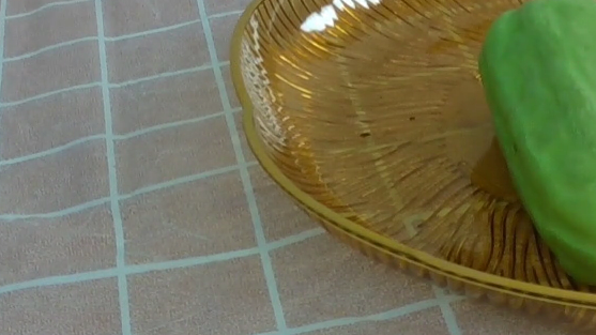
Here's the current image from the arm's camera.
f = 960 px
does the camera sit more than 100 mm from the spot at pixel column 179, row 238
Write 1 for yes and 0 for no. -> 1
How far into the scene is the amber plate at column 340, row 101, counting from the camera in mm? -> Approximately 369 mm
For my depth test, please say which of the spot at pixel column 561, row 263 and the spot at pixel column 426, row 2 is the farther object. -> The spot at pixel column 426, row 2
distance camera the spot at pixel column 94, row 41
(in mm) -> Approximately 432 mm
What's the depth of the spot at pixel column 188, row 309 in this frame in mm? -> Approximately 297 mm
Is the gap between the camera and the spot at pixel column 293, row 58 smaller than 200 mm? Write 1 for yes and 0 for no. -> 0
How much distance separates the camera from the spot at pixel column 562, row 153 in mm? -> Approximately 275 mm
